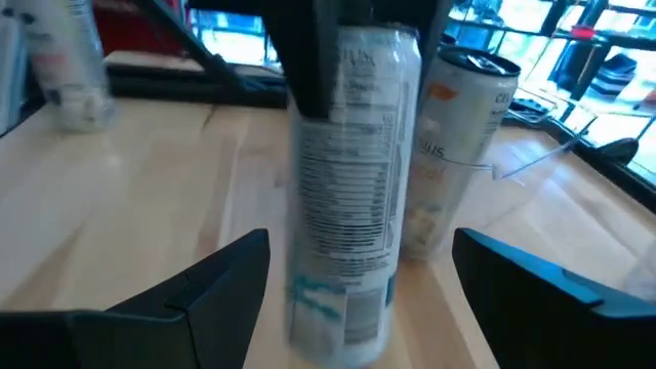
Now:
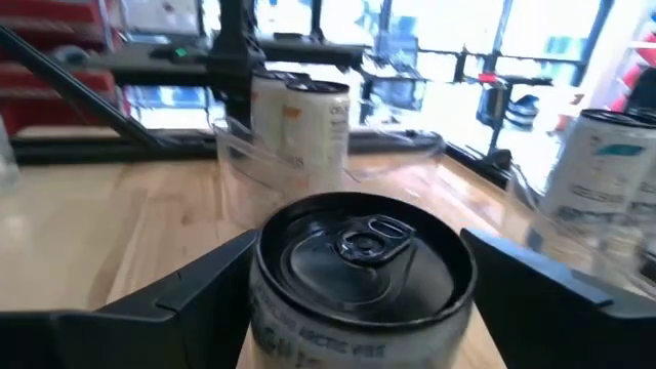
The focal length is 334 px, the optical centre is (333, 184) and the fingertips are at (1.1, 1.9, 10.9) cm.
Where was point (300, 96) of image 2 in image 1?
[461, 75]
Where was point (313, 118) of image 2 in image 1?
[471, 104]
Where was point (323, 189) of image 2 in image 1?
[454, 185]
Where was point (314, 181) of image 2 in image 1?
[447, 176]
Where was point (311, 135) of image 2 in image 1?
[462, 123]
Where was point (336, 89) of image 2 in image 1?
[508, 72]
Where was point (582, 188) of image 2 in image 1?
out of view
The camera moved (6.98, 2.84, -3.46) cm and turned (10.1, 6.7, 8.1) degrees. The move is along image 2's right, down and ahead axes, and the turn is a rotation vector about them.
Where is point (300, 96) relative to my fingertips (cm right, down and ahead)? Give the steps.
Same point in image 1: (461, 75)
Lens distortion: small
With the camera's turn undone = (461, 75) rotated by (-10.1, -6.7, -8.1) degrees = (402, 127)
Parallax in x = 402 - 300 = 102 px
Pixels from centre = 402 - 333 = 69 px
Depth = (focal length × move right - pixels from centre × move ahead) / parallax = (334 × 6.98 - 69 × (-3.46)) / 102 = (2331.32 - (-238.74)) / 102 = 2570.06 / 102 = 25.2 cm
Right of the camera = (x - centre x) × depth / focal length = (300 - 333) × 25.2 / 334 = -2.5 cm
Down from the camera = (y - centre y) × depth / focal length = (96 - 184) × 25.2 / 334 = -6.6 cm
From the fingertips = (right, down, depth) - fingertips = (-2.5, -6.6, 25.2) - (1.1, 1.9, 10.9) = (-3.6, -8.5, 14.3) cm
Would closing now pinch that exact spot? no
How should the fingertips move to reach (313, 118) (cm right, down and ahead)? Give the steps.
Same point in image 1: (471, 104)
Lens distortion: small
With the camera's turn undone = (471, 104) rotated by (-10.1, -6.7, -8.1) degrees = (416, 151)
Parallax in x = 416 - 313 = 103 px
Pixels from centre = 416 - 333 = 83 px
Depth = (focal length × move right - pixels from centre × move ahead) / parallax = (334 × 6.98 - 83 × (-3.46)) / 103 = (2331.32 - (-287.18)) / 103 = 2618.5 / 103 = 25.4 cm
Right of the camera = (x - centre x) × depth / focal length = (313 - 333) × 25.4 / 334 = -1.5 cm
Down from the camera = (y - centre y) × depth / focal length = (118 - 184) × 25.4 / 334 = -5.0 cm
From the fingertips = (right, down, depth) - fingertips = (-1.5, -5.0, 25.4) - (1.1, 1.9, 10.9) = (-2.6, -6.9, 14.5) cm
Would closing now pinch that exact spot? no
